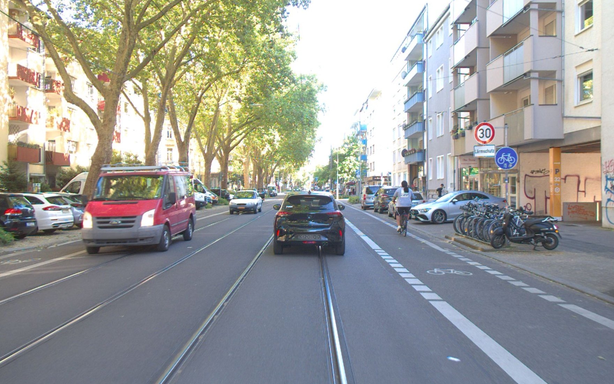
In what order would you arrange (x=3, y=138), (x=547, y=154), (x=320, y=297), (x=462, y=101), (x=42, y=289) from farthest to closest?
(x=3, y=138), (x=462, y=101), (x=547, y=154), (x=42, y=289), (x=320, y=297)

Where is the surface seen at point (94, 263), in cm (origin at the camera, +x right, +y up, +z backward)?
(-439, -140, -1174)

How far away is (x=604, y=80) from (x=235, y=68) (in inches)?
1116

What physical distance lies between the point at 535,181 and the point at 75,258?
2363 centimetres

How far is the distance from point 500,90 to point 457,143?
676cm

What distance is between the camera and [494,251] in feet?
48.9

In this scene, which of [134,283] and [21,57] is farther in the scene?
[21,57]

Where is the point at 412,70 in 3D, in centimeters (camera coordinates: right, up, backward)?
(1054, 1154, -5601)

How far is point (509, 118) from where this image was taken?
2647 cm

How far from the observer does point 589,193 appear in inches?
1147

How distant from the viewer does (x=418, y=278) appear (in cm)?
1017

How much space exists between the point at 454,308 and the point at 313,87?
63.6 m

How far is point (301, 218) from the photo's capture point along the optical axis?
12.5 meters

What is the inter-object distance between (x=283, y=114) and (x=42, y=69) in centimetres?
2611

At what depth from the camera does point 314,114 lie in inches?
2699

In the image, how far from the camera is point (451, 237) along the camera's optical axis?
62.0ft

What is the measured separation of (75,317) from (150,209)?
7196 millimetres

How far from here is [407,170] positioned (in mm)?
61285

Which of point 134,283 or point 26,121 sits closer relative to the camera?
point 134,283

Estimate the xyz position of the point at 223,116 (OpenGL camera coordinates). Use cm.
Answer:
(-1056, 920, -7174)

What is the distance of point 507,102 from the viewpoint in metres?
29.3

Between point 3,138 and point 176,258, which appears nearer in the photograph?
point 176,258

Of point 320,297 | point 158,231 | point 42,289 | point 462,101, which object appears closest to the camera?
point 320,297
